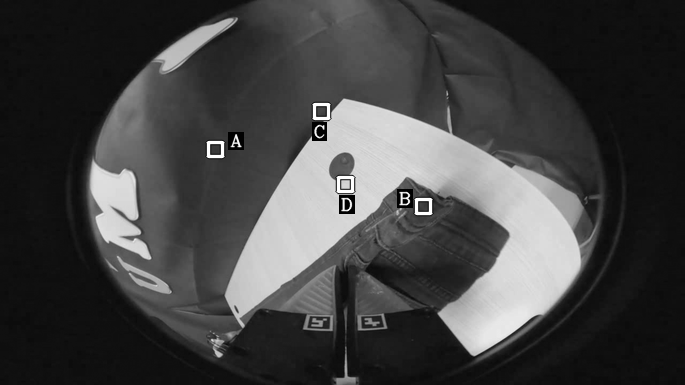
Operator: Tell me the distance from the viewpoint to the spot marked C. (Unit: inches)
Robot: 14.1 inches
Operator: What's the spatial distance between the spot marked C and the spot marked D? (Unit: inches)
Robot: 8.8 inches
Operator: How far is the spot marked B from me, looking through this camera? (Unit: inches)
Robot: 7.4 inches
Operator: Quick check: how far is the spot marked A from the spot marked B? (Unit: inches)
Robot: 14.4 inches
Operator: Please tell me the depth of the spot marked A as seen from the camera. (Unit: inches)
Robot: 9.8 inches
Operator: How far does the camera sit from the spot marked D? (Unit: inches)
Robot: 11.8 inches
